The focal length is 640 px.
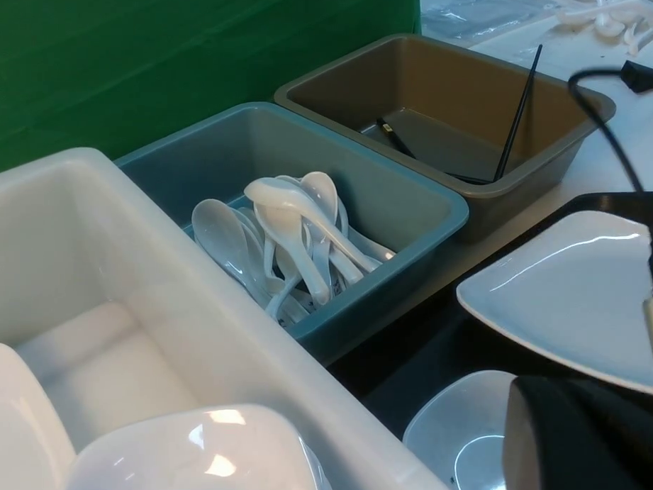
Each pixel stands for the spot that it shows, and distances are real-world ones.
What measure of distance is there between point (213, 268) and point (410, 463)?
18.7cm

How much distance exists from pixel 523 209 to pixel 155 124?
39.5cm

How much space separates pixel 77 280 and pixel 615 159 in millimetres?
593

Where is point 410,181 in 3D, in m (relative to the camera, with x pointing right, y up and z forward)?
(0.077, 0.057, 0.585)

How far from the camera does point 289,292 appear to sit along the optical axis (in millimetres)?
574

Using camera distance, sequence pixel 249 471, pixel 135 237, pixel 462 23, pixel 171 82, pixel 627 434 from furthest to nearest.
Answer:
pixel 462 23, pixel 171 82, pixel 135 237, pixel 249 471, pixel 627 434

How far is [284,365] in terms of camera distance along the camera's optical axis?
358 millimetres

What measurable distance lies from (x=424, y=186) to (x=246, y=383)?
26.1 cm

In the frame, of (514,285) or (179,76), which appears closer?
(514,285)

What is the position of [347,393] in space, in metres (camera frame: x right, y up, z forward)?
(0.011, -0.079, 0.338)

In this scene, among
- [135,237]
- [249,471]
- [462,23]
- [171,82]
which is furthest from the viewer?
[462,23]

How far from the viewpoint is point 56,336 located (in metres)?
0.577

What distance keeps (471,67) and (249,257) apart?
383 millimetres

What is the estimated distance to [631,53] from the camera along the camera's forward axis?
3.146ft

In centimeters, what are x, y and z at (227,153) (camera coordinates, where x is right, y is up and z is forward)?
(-11.1, 10.3, 72.2)

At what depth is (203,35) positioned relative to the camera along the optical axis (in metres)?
0.660

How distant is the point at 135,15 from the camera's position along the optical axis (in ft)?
1.961

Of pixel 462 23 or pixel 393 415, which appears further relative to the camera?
pixel 462 23

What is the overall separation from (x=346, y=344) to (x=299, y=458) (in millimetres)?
227

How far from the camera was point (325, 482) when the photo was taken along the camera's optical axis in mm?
311

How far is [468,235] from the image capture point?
2.017ft

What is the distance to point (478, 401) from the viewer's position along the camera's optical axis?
0.476 m

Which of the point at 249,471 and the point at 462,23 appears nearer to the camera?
the point at 249,471
